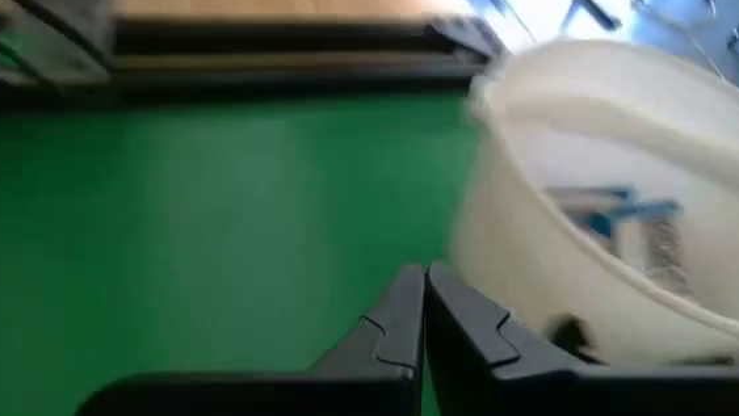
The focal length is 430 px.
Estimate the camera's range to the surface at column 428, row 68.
33.1cm
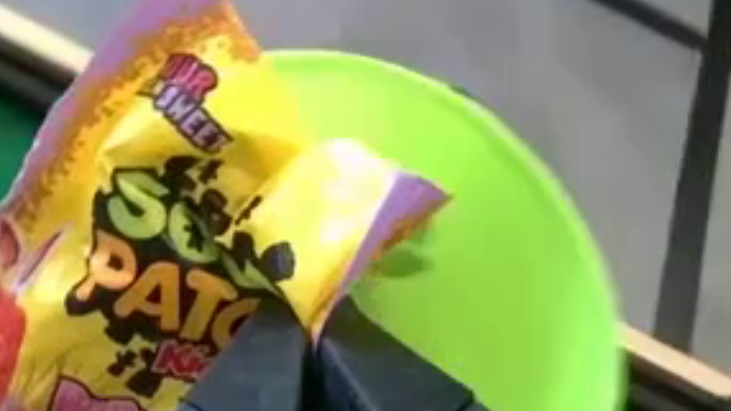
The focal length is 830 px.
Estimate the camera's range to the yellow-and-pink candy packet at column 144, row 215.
10.8cm
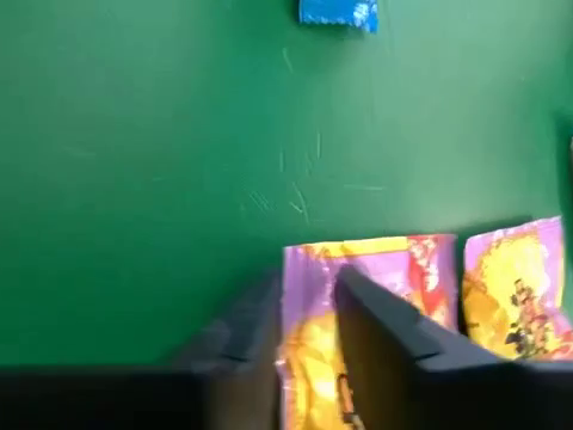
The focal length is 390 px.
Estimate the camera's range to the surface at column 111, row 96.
8.9cm
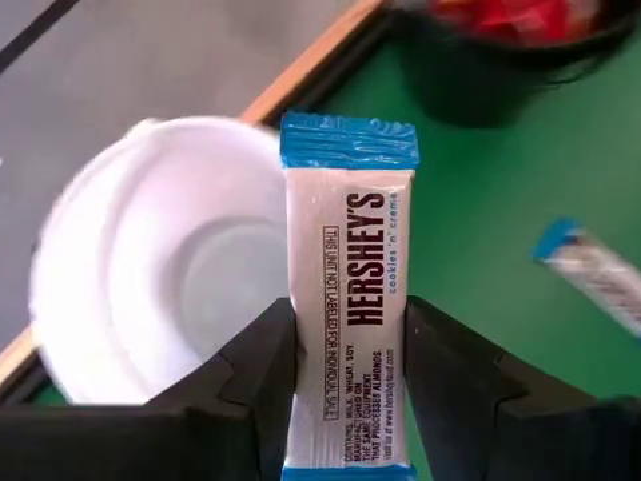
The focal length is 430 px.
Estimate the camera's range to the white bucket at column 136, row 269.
26.5cm
